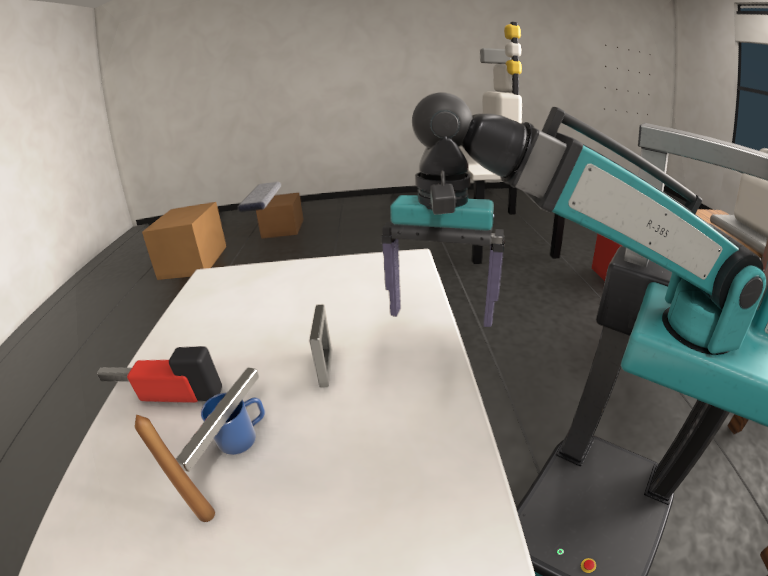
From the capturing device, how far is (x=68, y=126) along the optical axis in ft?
10.728

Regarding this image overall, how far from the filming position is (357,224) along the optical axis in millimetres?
3960

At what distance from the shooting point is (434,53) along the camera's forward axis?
13.166 feet

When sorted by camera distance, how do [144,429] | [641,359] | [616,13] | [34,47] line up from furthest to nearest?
[616,13]
[34,47]
[641,359]
[144,429]

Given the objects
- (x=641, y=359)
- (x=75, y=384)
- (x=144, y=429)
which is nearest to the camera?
(x=144, y=429)

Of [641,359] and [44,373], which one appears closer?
[641,359]

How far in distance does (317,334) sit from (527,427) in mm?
1233

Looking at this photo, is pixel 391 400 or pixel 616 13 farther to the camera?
pixel 616 13

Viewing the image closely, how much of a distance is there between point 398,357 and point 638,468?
949mm

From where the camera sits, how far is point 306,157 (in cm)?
457.6

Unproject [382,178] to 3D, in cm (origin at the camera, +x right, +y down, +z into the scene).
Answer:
(-1.9, -136.6, 476.2)

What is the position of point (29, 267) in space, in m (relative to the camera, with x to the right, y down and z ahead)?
(-3.561, -0.206, 2.795)

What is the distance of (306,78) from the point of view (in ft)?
13.435

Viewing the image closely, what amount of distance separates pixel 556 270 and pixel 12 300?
489.1 centimetres

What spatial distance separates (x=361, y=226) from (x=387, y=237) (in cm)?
343.2

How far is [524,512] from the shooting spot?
994 millimetres

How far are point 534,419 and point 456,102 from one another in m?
1.593

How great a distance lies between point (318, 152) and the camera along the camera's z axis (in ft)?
14.944

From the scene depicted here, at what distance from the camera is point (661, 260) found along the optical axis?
0.461 metres

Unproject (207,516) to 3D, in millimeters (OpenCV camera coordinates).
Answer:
(-307, 398, 554)

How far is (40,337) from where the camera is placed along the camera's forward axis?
242.5 cm

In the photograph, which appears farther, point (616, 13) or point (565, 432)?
point (616, 13)

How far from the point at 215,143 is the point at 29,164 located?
2332 millimetres
